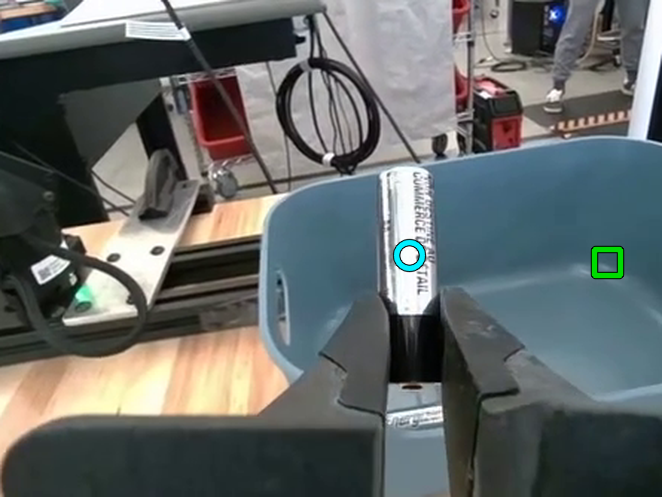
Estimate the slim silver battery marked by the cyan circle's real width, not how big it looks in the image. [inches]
0.5 in.
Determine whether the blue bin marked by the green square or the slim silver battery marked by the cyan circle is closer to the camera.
The slim silver battery.
